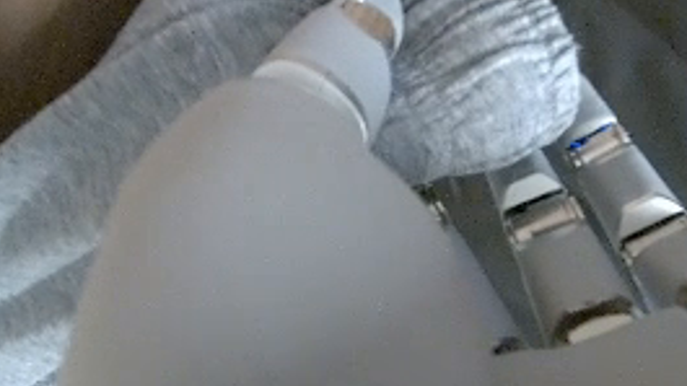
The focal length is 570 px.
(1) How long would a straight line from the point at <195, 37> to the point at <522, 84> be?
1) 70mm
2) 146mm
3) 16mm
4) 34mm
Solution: 1
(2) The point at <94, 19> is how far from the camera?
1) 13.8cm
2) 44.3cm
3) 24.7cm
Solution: 1
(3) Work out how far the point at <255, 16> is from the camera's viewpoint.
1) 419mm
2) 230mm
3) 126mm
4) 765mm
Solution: 3
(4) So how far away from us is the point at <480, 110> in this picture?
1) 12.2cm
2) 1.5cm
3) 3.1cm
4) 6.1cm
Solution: 1
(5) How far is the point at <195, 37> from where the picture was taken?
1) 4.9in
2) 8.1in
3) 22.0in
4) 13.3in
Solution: 1
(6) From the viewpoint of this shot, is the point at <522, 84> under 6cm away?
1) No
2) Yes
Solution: 1
